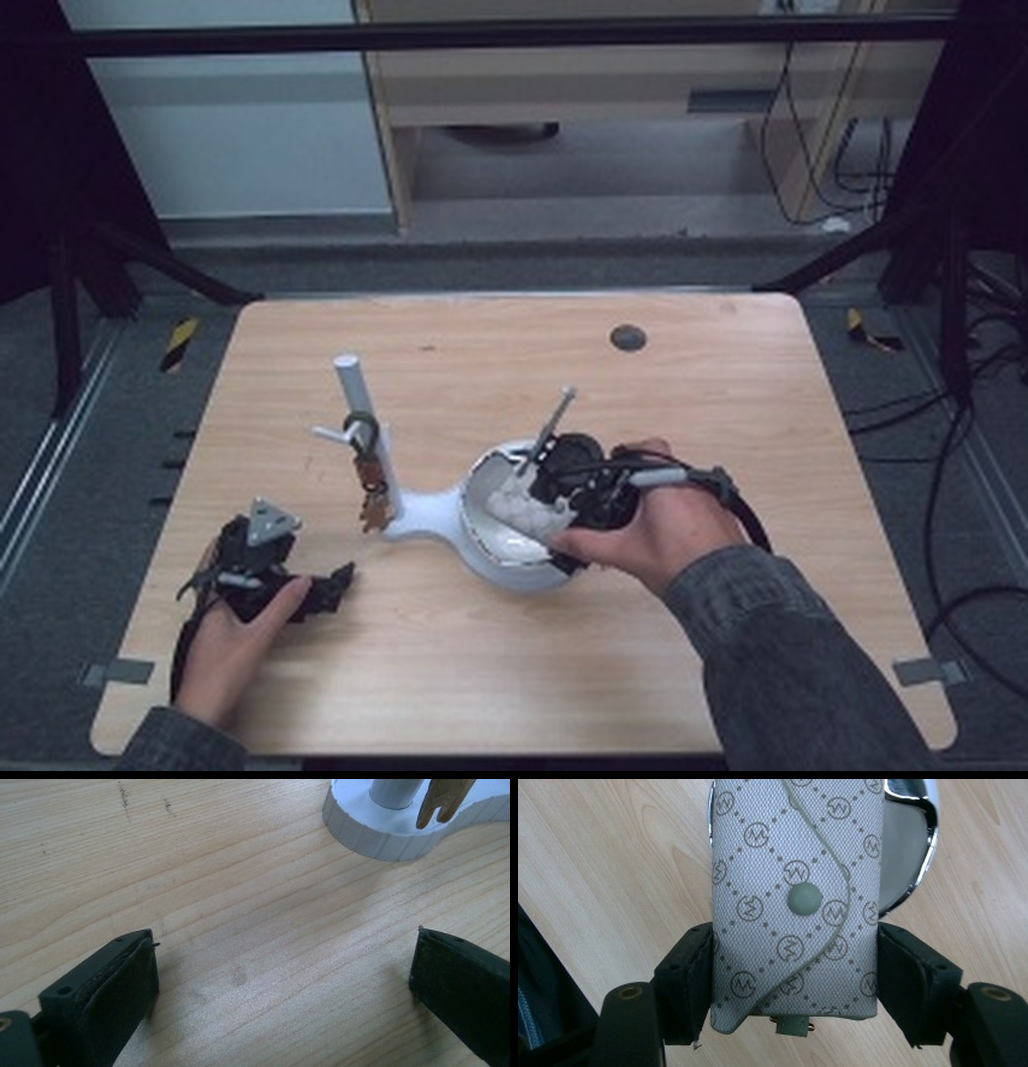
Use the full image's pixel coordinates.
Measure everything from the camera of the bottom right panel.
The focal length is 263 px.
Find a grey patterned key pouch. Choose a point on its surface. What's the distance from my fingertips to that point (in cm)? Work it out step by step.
Where the fingertips would meet: at (793, 938), depth ≈ 11.2 cm
Grey patterned key pouch: at (795, 893), depth ≈ 8.2 cm
Ahead = object depth − fingertip depth = 8.2 − 11.2 = -3.0 cm
Right of the fingertips ≈ -0.2 cm
Down from the fingertips ≈ -1.6 cm
Straight-line distance = √(ahead² + right² + down²) = √((-3.0)² + (-0.2)² + (-1.6)²) = 3.4 cm
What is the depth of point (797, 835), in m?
0.082
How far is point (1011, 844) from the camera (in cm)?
26.1
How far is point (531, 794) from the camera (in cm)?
21.1
